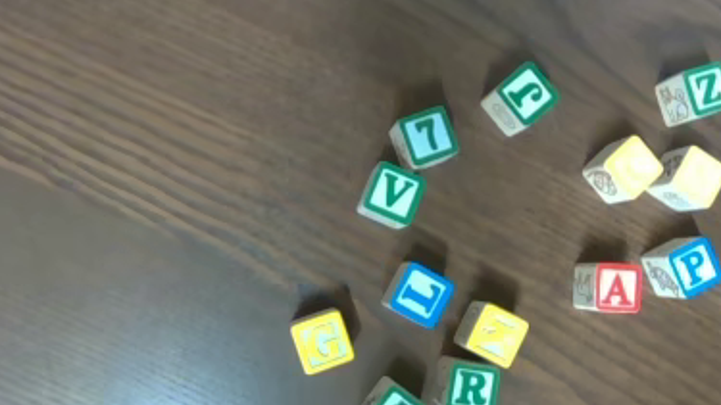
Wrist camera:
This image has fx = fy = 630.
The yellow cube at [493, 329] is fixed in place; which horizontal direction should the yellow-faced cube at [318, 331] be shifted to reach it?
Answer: right
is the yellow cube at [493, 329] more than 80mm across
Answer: no
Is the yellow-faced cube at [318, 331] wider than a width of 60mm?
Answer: no
